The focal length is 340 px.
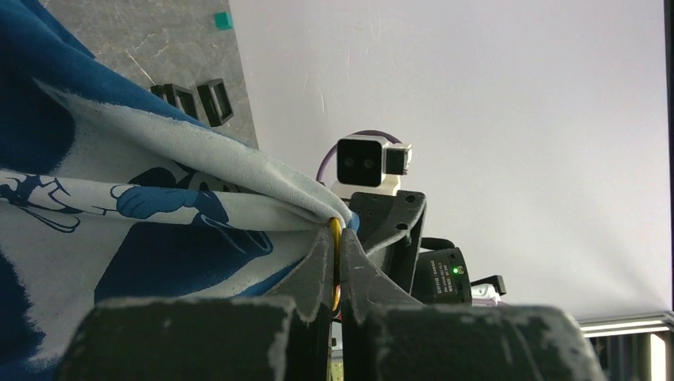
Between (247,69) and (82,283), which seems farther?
(247,69)

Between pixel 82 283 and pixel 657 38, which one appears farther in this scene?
pixel 657 38

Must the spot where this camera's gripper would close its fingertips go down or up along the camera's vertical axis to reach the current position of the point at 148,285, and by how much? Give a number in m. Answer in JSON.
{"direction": "down", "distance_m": 0.035}

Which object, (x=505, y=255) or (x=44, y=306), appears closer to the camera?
(x=44, y=306)

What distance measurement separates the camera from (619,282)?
32.98 inches

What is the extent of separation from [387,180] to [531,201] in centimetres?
65.8

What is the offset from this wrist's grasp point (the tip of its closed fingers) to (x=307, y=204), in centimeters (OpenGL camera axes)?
(-1.4, 1.3, -0.6)

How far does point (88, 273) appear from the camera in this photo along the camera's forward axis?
20.6 cm

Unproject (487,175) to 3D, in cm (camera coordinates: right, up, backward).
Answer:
(34.4, 3.8, -81.1)

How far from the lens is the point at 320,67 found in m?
0.790

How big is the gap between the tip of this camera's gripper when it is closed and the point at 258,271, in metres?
0.058

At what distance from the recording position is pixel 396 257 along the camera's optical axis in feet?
0.795

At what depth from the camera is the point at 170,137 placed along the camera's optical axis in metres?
0.158

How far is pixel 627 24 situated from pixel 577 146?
272mm

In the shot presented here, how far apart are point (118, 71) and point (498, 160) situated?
2.463 feet

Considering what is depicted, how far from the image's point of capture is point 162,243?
7.39 inches

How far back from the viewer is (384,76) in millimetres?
785

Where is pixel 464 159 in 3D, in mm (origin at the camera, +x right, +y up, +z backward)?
(287, 75, -808)

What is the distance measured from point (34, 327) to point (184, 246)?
0.414ft

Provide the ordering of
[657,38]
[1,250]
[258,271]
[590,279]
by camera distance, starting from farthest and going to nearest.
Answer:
[590,279], [657,38], [1,250], [258,271]

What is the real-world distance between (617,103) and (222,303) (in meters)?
0.985

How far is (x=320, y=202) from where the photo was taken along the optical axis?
155 mm

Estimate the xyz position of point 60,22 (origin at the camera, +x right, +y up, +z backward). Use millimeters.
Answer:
(-257, 154, -310)

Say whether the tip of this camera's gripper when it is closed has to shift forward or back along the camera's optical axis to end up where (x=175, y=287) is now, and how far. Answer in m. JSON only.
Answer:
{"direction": "forward", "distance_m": 0.040}

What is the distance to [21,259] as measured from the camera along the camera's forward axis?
0.674 feet

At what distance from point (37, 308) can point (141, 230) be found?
0.098 metres

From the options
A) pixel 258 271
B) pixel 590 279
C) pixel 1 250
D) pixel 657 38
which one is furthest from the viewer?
pixel 590 279
